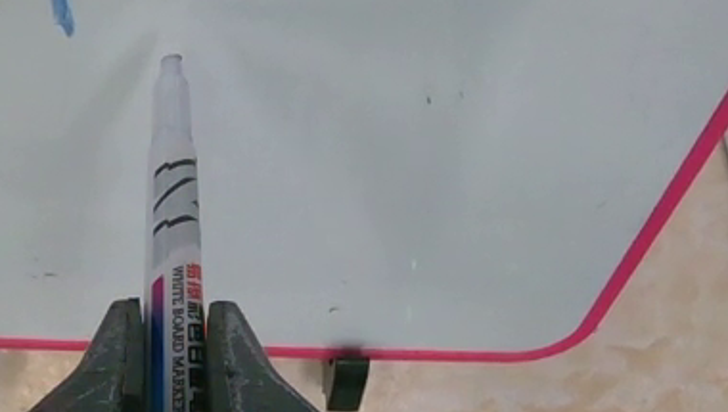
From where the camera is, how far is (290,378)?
34.1 centimetres

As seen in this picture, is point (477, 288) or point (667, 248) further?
point (667, 248)

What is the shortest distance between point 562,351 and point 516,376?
37mm

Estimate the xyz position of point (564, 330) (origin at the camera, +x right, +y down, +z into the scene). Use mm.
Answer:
(72, 46, 325)

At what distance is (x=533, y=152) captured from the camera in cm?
25.1

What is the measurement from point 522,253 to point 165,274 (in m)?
0.18

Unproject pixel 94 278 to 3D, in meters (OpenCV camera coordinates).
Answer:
(-0.093, 0.025, 0.276)

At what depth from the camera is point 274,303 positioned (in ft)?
0.97

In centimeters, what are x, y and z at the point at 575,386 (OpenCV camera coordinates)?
(8.7, 7.6, 37.3)

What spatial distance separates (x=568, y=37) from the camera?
0.22 meters

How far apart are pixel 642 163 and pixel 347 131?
8.8 cm

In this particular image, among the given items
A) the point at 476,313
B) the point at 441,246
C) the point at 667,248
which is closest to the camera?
the point at 441,246

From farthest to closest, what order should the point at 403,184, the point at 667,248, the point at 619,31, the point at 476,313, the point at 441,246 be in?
the point at 667,248 → the point at 476,313 → the point at 441,246 → the point at 403,184 → the point at 619,31

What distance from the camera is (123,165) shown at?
0.780 ft

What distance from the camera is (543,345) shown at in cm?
33.2

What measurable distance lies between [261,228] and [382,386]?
119mm

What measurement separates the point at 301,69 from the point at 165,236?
9.0 cm

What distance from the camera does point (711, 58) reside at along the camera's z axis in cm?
23.3

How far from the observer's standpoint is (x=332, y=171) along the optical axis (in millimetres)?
249

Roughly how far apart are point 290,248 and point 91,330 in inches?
3.45

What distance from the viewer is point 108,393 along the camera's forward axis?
94 millimetres

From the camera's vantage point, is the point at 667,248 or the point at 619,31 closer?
the point at 619,31
